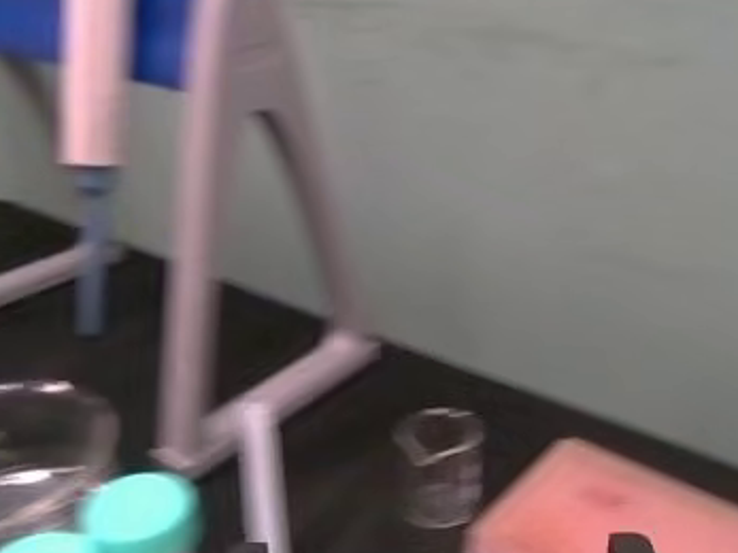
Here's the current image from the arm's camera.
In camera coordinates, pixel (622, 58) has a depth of 0.679 meters.
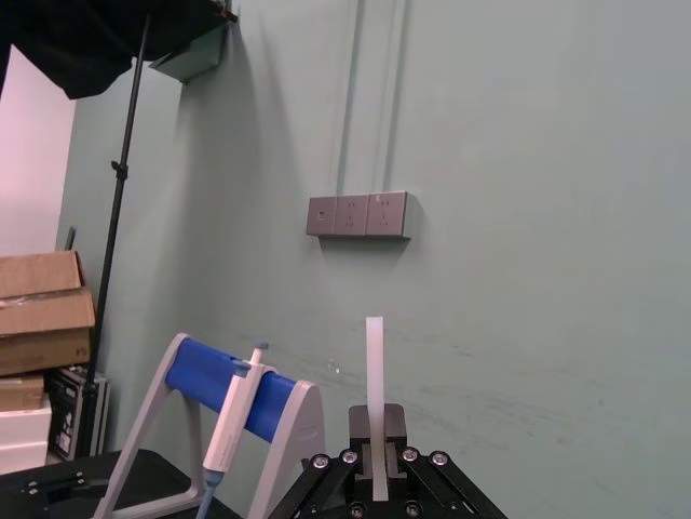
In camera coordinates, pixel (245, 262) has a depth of 1.146 meters.
